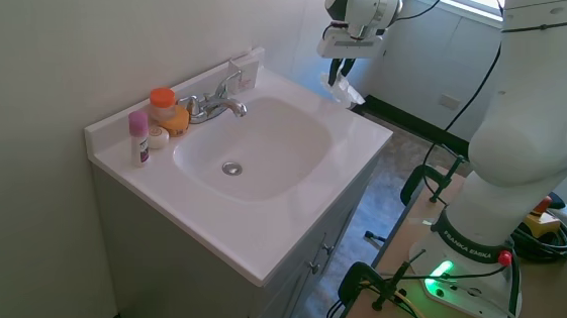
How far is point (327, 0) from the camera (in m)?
0.946
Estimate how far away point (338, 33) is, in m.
1.067
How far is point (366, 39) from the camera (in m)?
1.117
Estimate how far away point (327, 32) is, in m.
1.068
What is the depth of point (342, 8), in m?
0.921
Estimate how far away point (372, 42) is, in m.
1.137
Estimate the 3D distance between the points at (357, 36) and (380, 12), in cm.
15.1
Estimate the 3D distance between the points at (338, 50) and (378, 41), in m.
0.130
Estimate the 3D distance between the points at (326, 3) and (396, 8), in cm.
16.3
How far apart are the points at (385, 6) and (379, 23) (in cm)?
4.2
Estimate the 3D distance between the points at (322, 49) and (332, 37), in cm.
3.9
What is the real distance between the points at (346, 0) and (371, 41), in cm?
26.7
